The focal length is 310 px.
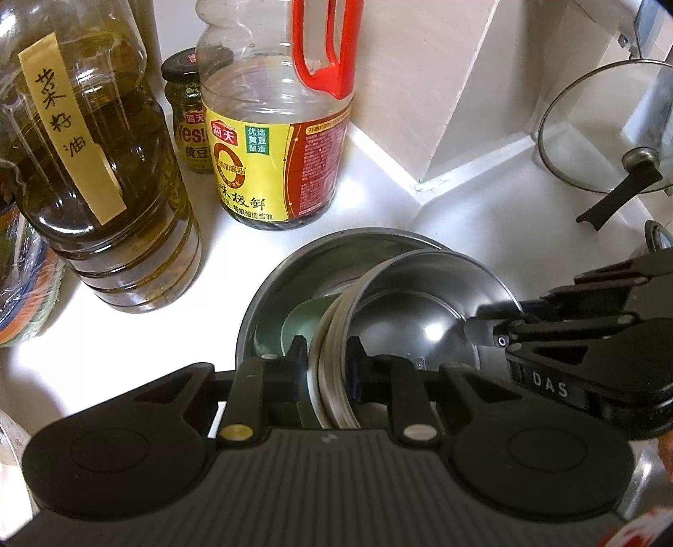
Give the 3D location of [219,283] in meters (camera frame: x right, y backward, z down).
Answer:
(-0.091, -0.250, 0.014)

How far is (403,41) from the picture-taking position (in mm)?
183

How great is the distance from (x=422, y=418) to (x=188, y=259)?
21.1cm

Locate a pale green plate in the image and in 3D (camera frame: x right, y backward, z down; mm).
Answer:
(303,324), at (-18, -220, 41)

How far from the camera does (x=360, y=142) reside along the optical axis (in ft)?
0.906

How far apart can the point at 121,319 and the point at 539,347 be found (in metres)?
0.289

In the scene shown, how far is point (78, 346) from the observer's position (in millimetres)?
201

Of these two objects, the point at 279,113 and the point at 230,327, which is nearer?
the point at 279,113

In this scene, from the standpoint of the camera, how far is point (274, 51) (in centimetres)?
15.1

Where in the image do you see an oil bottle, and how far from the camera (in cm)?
(105, 168), 11.5 cm

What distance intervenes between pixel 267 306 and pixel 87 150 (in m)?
0.151

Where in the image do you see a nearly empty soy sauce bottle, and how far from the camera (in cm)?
(278, 139), 18.6 cm

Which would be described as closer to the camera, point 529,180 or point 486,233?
point 486,233

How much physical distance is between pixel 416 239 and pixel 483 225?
12.4 cm

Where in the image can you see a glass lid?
(606, 126)

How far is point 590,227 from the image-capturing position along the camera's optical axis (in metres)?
0.366

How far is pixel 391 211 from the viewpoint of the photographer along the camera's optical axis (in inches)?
11.13

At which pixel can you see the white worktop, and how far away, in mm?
[126,337], 215 mm

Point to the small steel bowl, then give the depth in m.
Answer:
(414, 320), 0.190 m

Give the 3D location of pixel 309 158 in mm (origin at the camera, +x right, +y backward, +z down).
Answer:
(-13, -210, -75)

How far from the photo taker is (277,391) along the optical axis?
93 mm

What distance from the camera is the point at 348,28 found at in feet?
0.462

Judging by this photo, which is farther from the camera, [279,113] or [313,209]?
[313,209]
